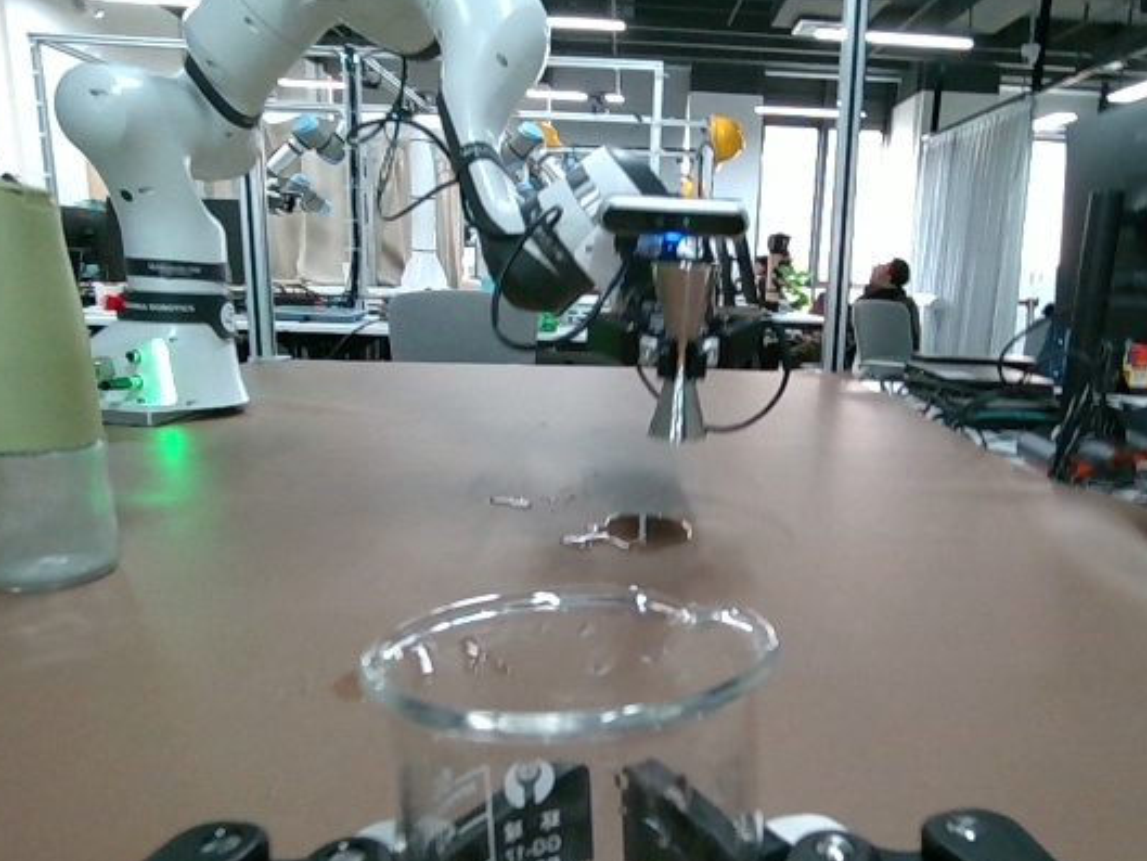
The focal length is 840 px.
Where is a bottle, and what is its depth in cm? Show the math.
Location: (44, 530)
Edge pixels: (44, 194), (44, 588)
Size in pixels = 588 − 194 = 394 px
Real size ≈ 22.8 cm
Distance = focal length × real size ÷ size in pixels = 840 × 22.8 ÷ 394 = 48.6 cm
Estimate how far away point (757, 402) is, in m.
1.321
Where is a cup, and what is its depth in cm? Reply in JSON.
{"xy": [584, 829], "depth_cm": 10.0}
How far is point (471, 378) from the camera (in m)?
1.484
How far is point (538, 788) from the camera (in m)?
0.099
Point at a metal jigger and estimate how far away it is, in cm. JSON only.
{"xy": [679, 280], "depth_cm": 58.7}
